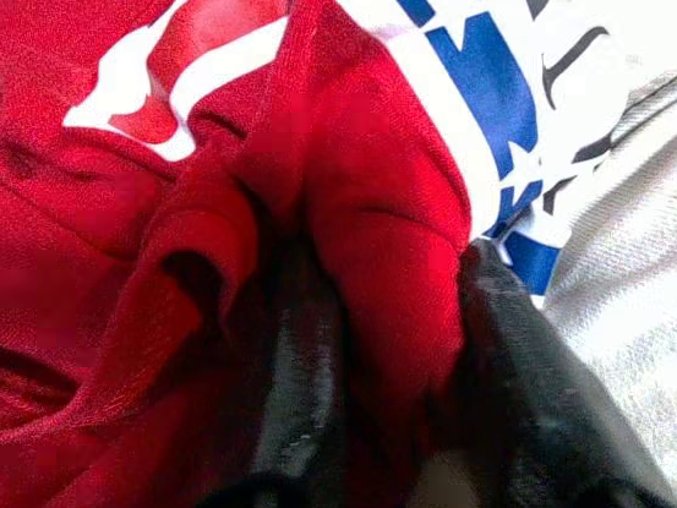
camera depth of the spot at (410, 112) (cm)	7.8
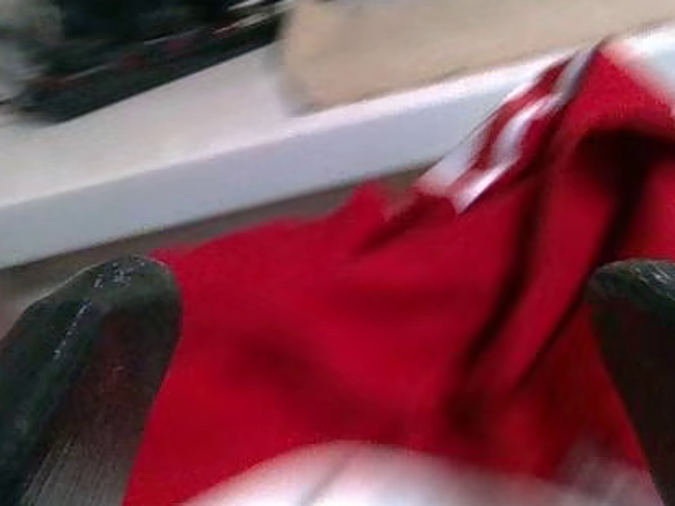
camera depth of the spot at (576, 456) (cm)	15.1
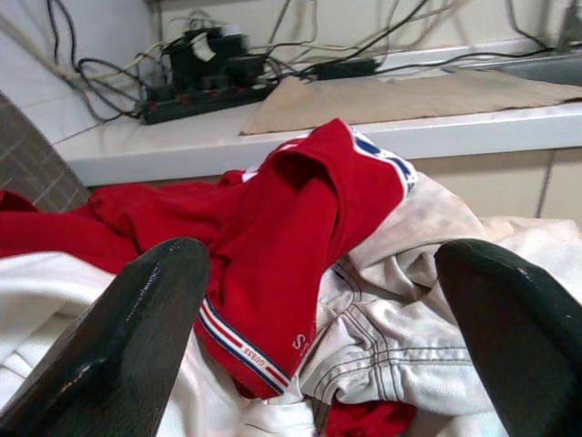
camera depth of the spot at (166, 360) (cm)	7.6
